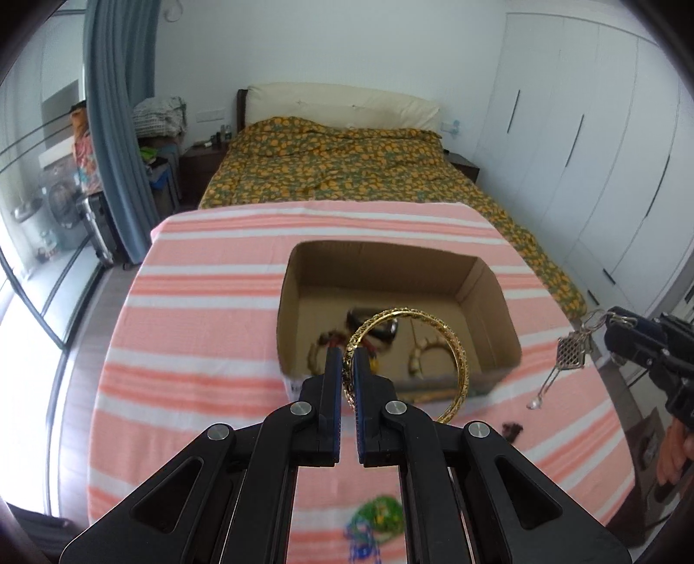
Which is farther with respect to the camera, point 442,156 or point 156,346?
point 442,156

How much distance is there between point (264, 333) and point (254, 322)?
0.084 feet

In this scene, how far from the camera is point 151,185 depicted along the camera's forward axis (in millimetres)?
1447

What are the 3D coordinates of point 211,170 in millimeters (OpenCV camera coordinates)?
(-1102, -972, 1878)

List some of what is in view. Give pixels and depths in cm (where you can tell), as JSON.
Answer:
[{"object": "gold bangle", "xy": [455, 347]}, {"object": "cardboard box", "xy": [490, 312], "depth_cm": 36.2}, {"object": "yellow-patterned quilt", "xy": [347, 169], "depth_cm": 154.7}]

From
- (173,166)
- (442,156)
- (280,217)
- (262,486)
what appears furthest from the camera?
(442,156)

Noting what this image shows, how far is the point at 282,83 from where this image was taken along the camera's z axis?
165.0 cm

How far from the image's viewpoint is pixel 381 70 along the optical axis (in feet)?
5.654

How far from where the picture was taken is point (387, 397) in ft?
0.283

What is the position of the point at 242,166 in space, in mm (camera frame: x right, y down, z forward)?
(-670, -792, 1538)

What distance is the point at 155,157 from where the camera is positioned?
1.452 meters

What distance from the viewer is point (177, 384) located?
28.5cm

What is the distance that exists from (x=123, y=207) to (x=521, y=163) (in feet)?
10.162

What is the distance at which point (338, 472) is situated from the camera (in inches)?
9.62

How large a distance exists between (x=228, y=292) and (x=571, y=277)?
2.219m

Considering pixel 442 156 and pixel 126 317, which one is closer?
pixel 126 317

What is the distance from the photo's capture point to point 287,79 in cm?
167.3

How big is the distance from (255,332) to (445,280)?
12.35 inches
